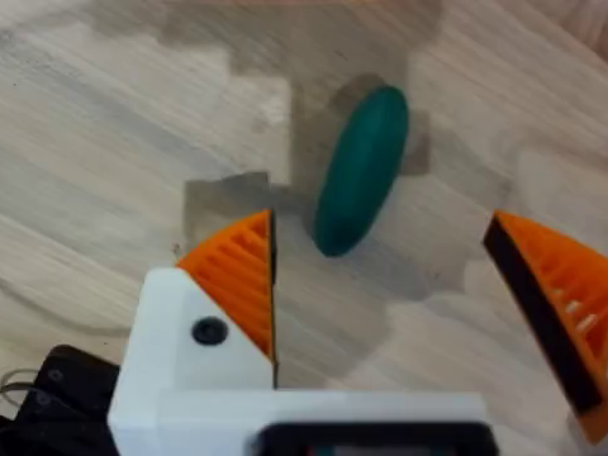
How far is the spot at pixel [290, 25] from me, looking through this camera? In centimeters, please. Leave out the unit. 23.0
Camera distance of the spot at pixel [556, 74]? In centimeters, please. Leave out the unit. 25.3
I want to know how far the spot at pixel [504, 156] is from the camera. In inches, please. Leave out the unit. 10.3
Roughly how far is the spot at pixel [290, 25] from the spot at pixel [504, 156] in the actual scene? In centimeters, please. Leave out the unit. 13.5
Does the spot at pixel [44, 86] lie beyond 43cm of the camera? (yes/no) No.
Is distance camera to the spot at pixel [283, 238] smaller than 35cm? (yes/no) Yes.
